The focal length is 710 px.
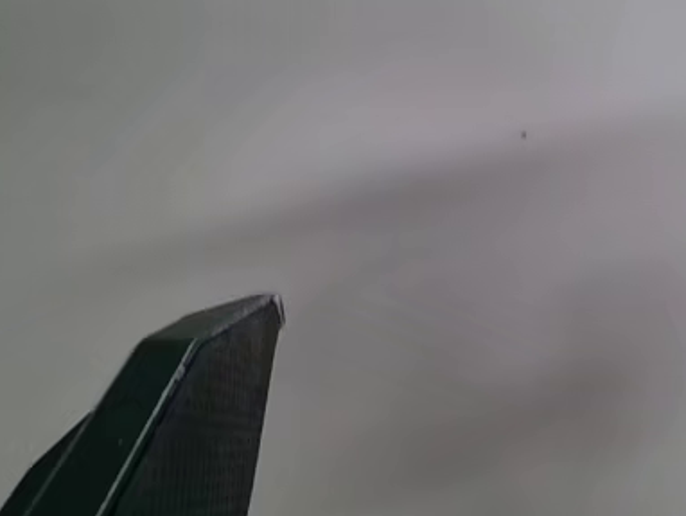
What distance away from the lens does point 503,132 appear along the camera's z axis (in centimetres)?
22.1

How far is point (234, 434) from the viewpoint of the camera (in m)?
0.08

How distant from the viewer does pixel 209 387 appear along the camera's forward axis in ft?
0.25

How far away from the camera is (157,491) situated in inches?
2.56

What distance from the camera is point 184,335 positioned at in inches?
3.08

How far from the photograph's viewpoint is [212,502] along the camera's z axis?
0.250 ft

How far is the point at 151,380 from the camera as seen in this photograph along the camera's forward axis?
0.234ft
